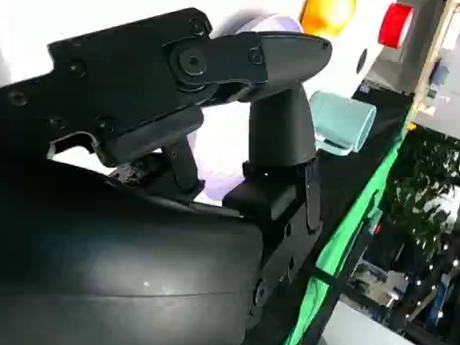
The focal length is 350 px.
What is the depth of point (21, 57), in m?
0.171
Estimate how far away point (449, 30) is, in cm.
205.0
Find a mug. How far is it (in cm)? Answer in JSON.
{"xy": [345, 122], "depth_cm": 53.2}
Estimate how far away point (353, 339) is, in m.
1.764
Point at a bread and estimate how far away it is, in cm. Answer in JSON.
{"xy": [330, 4], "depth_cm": 39.4}
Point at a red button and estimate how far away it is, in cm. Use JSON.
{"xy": [395, 25], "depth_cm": 77.0}
